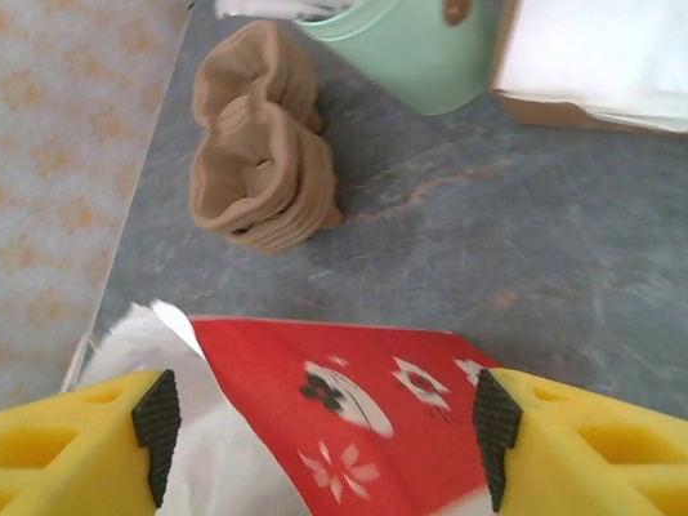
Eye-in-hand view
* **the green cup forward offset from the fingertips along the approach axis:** 28.4 centimetres
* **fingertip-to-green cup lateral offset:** right 4.9 centimetres
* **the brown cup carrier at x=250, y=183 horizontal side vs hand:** left
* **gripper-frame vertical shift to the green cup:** up 2.5 centimetres
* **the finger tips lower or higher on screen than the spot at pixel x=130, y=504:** higher
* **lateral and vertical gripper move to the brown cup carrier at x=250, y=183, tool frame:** left 6.6 centimetres, down 11.1 centimetres
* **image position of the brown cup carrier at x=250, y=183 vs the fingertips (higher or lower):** higher
